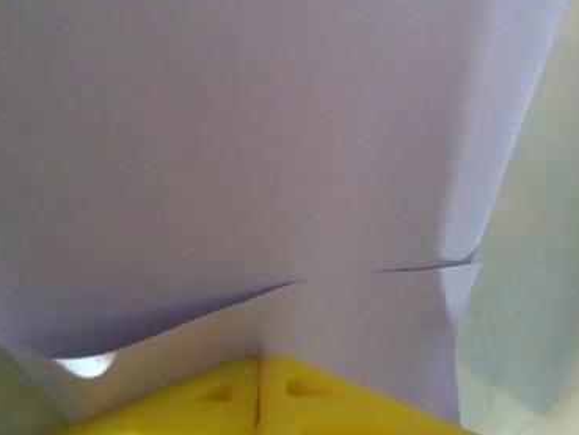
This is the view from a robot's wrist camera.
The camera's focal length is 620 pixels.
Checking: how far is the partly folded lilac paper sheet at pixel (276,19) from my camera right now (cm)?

about 7.1 centimeters

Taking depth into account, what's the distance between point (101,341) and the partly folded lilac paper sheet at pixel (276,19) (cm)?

about 4.3 centimeters

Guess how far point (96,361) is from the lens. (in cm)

about 7.3 centimeters

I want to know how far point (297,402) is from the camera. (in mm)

about 77 millimeters

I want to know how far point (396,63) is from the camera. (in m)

about 0.090 meters

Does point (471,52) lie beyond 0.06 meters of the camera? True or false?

true

